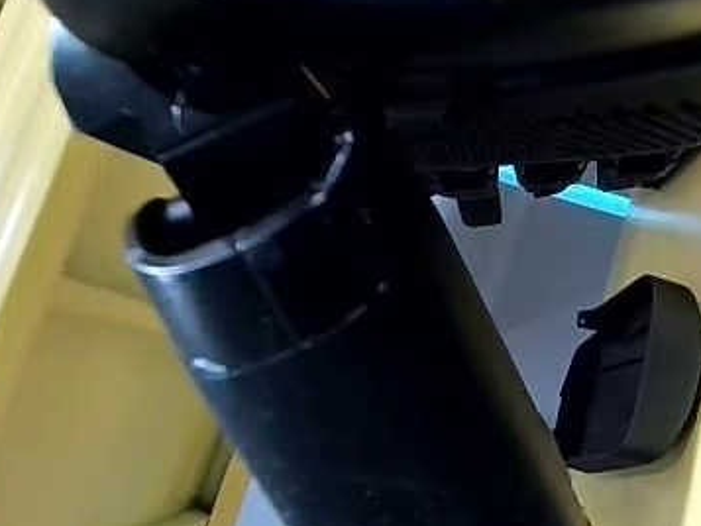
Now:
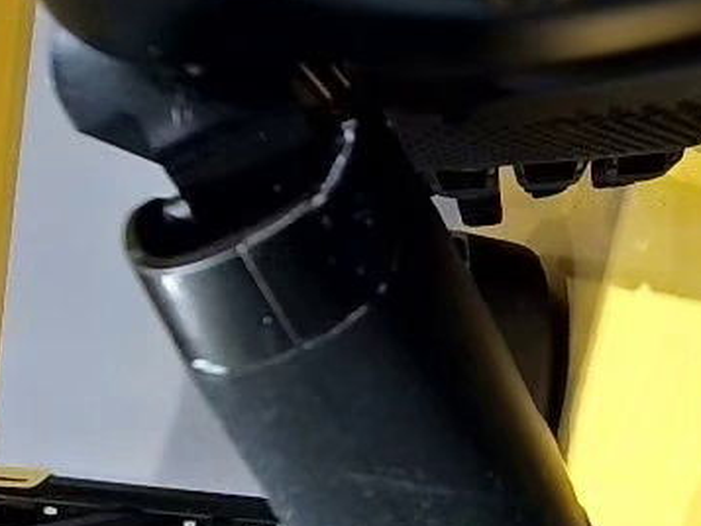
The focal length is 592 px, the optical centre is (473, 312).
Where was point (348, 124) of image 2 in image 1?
on the gripper
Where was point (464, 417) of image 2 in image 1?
on the gripper
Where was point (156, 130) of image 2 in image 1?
on the gripper
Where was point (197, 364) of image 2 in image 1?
on the gripper
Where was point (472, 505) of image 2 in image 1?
on the gripper
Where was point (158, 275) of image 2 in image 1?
on the gripper
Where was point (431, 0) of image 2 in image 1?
on the gripper
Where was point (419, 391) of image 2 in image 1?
on the gripper
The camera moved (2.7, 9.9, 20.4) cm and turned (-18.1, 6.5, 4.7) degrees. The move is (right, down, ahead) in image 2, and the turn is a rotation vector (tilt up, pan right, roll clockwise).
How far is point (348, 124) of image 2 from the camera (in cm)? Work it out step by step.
In image 1: it moves with the camera, so can't triangulate
Depth by eye ≈ 5.8 cm
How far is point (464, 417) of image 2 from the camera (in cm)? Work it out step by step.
In image 1: it moves with the camera, so can't triangulate
Depth by eye ≈ 6.5 cm
